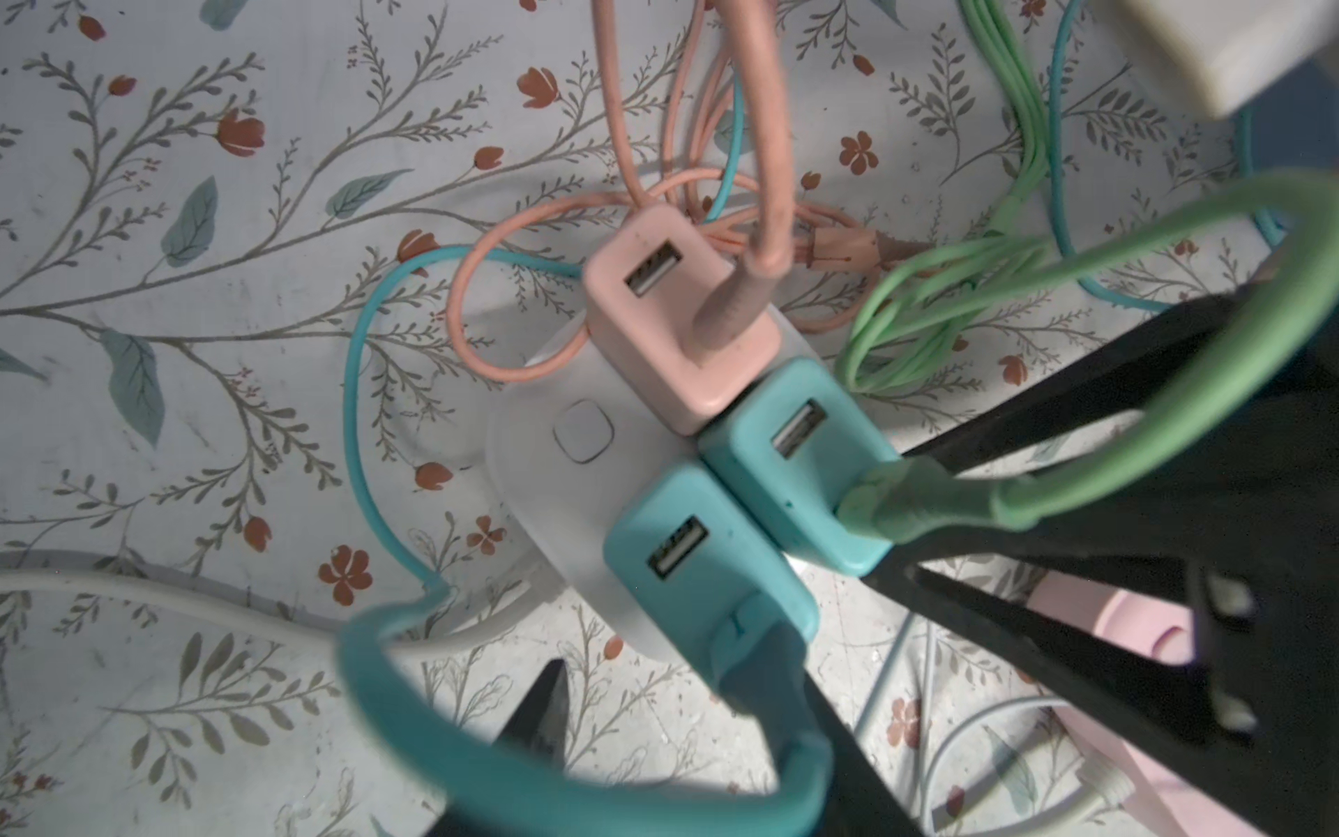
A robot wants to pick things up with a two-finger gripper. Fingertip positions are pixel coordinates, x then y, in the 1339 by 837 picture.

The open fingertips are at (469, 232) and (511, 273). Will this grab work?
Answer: Yes

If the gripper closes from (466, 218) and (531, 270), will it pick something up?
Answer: Yes

